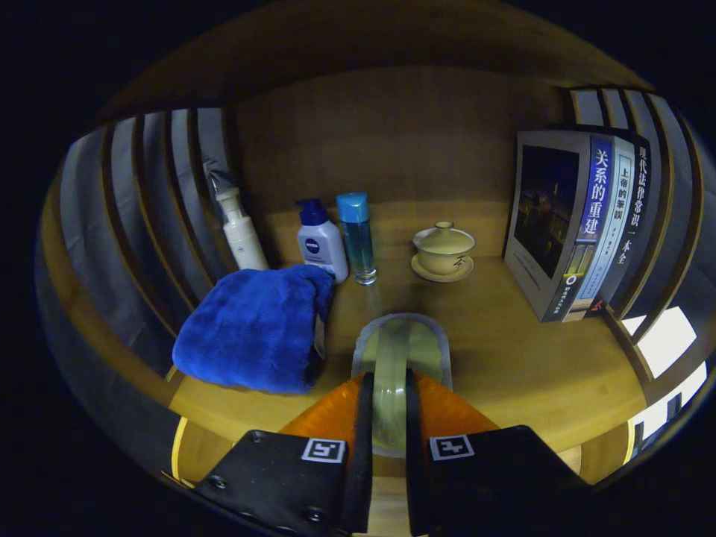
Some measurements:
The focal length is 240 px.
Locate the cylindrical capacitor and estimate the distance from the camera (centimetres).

I'd need a view that shows the cylindrical capacitor, and this one doesn't.

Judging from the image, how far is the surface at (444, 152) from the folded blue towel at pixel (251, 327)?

34.5 cm.

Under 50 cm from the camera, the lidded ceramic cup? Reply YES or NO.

YES.

